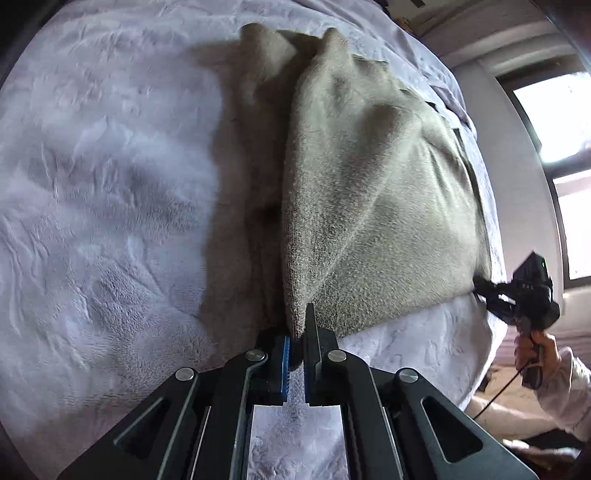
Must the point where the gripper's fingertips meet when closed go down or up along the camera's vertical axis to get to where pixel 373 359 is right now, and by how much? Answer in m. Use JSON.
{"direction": "down", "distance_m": 0.042}

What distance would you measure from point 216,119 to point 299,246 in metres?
0.094

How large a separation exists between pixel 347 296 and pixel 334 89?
0.512 feet

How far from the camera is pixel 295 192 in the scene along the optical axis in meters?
0.112

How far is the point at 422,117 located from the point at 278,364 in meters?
0.298

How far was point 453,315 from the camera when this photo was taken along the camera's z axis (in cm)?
20.5

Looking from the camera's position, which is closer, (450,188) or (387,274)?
(387,274)

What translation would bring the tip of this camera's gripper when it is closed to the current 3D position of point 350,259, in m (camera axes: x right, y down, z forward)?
(0.032, -0.029, 0.006)

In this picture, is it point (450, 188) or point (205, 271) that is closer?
point (205, 271)

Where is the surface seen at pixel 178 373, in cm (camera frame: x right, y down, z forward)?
(-4.2, 4.3, 6.4)

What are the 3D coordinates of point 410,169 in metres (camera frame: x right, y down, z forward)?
(0.113, -0.081, 0.196)

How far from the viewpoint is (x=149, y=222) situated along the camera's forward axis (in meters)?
0.091

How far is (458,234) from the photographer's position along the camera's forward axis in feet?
0.749

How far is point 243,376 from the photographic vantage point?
66 millimetres

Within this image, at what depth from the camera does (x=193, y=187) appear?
0.104m

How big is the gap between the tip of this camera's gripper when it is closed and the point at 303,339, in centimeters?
3.8

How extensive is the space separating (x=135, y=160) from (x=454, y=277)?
298 millimetres

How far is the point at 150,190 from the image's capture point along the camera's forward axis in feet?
0.303

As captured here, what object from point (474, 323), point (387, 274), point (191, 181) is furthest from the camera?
point (474, 323)

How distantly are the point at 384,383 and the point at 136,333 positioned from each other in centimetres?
10.3

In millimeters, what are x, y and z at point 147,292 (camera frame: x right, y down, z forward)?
(-67, 19, 85)

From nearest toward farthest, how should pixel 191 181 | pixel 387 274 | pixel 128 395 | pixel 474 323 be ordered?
pixel 128 395 < pixel 191 181 < pixel 387 274 < pixel 474 323

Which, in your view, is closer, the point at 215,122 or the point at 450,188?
the point at 215,122

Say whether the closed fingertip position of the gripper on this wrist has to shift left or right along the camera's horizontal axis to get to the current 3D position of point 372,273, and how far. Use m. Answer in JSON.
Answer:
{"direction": "right", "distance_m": 0.050}

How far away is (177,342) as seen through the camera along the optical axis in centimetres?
8.6

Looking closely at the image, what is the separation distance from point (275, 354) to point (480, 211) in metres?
0.409

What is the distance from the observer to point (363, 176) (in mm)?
138
